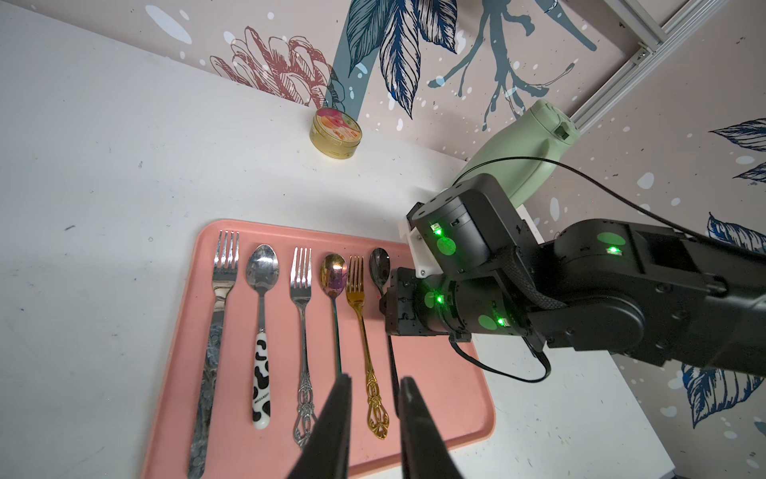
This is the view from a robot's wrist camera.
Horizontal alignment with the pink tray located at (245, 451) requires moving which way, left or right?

Left.

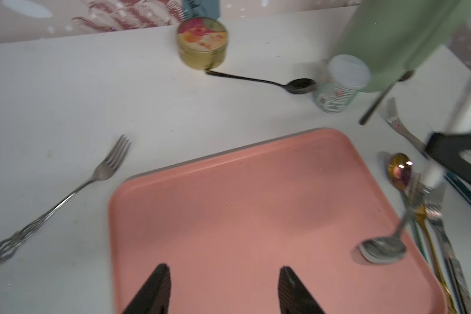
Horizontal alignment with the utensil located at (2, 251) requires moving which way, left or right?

Left.

